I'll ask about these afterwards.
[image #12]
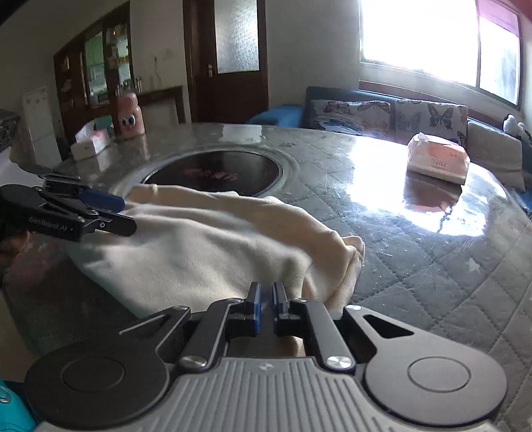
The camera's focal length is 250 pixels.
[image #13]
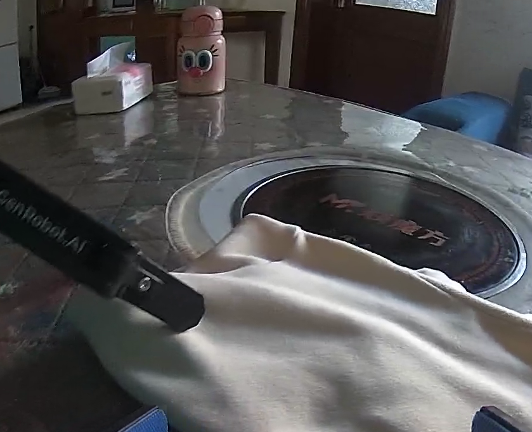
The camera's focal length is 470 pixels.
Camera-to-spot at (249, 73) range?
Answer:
Close to 2.65 m.
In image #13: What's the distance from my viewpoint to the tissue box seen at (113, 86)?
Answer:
The tissue box seen at (113, 86) sits about 0.66 m away.
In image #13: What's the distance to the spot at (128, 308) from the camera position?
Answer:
It's roughly 0.21 m from the lens.
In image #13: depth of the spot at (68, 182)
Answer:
It's about 0.43 m away.
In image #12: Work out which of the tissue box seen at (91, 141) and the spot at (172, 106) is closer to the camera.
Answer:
The tissue box seen at (91, 141) is in front.
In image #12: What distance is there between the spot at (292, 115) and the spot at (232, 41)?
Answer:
I get 1.42 m.
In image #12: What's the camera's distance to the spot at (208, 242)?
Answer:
Roughly 0.19 m.
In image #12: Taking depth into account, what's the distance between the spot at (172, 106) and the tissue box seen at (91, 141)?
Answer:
The distance is about 2.05 m.
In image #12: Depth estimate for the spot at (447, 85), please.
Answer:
I'd say 1.67 m.
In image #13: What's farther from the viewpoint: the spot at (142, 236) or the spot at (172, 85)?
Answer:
The spot at (172, 85), it's more distant.
